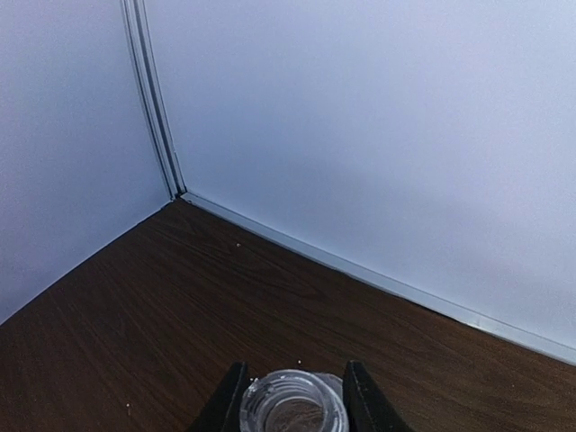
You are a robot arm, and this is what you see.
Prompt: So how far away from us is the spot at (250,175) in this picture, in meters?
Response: 0.453 m

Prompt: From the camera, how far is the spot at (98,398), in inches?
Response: 9.6 in

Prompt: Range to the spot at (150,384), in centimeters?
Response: 26.4 cm

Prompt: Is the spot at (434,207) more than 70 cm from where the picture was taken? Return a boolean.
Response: false

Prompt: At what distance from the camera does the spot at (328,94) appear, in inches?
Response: 12.0 in

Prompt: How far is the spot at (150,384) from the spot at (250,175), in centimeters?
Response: 31.6 cm

